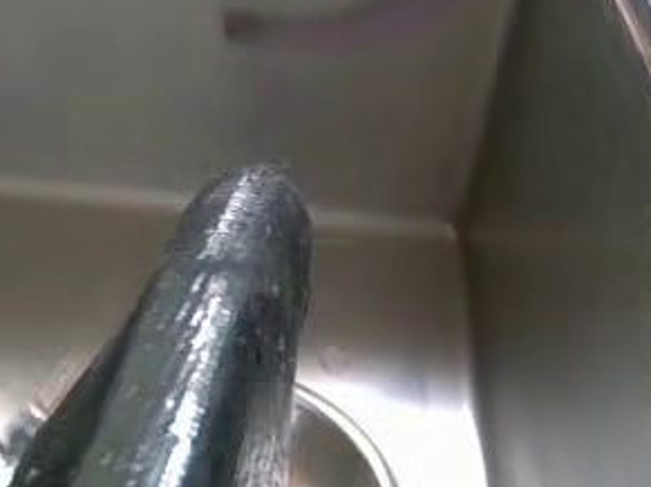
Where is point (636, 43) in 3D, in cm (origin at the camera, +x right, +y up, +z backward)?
(10.0, 6.5, -28.1)

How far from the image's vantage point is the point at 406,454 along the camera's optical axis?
44.9 centimetres

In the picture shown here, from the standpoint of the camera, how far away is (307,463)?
0.450 m

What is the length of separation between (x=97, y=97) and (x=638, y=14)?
0.310m

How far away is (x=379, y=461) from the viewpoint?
0.443m

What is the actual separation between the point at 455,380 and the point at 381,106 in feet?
0.509

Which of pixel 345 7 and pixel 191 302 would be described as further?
pixel 345 7

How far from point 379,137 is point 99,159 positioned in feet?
0.543

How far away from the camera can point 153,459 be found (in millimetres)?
58

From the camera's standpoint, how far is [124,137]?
20.30 inches

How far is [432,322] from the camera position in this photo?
506mm

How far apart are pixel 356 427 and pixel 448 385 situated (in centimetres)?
5.6

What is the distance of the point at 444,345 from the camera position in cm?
49.5

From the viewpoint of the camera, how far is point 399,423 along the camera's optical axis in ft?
1.512

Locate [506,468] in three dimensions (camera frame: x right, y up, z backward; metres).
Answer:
(0.083, -0.102, -0.410)

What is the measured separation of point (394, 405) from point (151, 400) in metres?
0.415

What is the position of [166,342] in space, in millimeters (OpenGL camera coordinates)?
(-12, -7, -66)

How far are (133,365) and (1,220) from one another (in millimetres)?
514

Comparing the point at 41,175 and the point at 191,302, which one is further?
the point at 41,175

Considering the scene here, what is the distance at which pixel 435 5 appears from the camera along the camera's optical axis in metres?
0.449

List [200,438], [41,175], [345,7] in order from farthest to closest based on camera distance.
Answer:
[41,175] → [345,7] → [200,438]

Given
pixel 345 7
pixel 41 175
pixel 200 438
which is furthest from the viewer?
pixel 41 175

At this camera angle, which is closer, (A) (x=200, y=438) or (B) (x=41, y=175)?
(A) (x=200, y=438)
